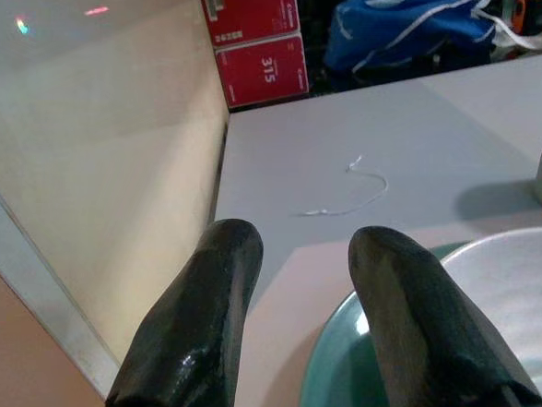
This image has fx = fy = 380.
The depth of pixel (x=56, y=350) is 15.3 centimetres.
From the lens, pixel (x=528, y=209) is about 31.6 centimetres away.
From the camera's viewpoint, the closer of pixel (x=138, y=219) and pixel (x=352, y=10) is pixel (x=138, y=219).
